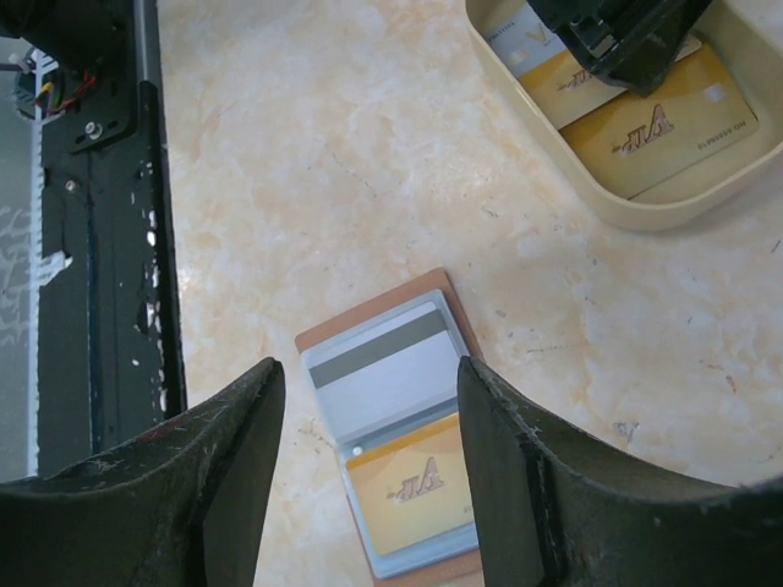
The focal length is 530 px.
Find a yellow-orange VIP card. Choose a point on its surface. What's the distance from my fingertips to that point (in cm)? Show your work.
Where the fingertips would meet: at (370, 370), depth ~ 14.9 cm
Yellow-orange VIP card: at (408, 476), depth ~ 28.8 cm
Ahead = object depth - fingertip depth = 28.8 - 14.9 = 13.9 cm
Right of the fingertips ~ 1.7 cm
Down from the fingertips ~ 7.7 cm
Total distance = sqrt(ahead**2 + right**2 + down**2) = sqrt(13.9**2 + 1.7**2 + 7.7**2) = 16.0 cm
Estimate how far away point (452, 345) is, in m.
0.292
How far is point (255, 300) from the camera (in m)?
0.361
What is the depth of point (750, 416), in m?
0.250
